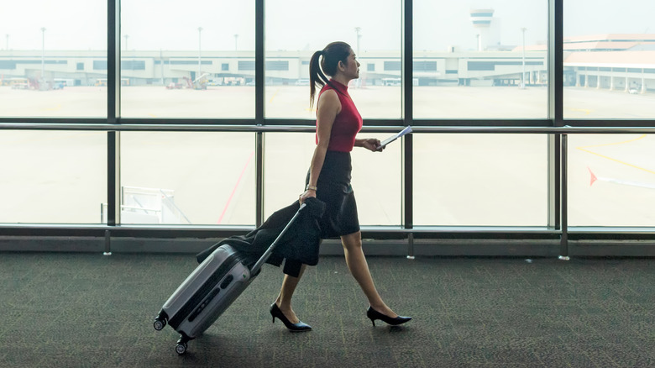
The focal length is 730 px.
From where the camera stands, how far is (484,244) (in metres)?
4.88

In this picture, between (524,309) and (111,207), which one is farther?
(111,207)

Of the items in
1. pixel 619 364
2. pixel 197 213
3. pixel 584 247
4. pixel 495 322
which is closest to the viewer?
pixel 619 364

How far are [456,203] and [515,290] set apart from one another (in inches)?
269

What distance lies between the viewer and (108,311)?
354cm

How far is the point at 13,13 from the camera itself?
216 inches

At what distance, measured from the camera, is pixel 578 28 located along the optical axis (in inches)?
201

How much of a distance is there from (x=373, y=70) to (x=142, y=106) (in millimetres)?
1659

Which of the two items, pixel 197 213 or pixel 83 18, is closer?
pixel 83 18

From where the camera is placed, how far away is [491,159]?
660 centimetres

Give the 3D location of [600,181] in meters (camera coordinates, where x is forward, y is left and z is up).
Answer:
(12.90, -4.80, 0.04)

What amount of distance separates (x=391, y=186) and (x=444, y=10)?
129 centimetres

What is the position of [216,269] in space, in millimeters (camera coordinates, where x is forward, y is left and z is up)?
(2979, 451, -345)

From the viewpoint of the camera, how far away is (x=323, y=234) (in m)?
3.20

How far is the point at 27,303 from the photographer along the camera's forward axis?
365cm

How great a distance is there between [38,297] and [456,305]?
213 centimetres

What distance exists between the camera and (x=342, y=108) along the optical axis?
3.16 metres

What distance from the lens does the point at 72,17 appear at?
17.2 feet

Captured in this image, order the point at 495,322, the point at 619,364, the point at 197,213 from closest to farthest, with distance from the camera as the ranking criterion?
1. the point at 619,364
2. the point at 495,322
3. the point at 197,213

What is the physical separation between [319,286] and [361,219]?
1134mm

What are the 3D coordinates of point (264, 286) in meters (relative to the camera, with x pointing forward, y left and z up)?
(4.09, 0.35, -0.57)

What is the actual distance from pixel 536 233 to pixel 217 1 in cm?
275
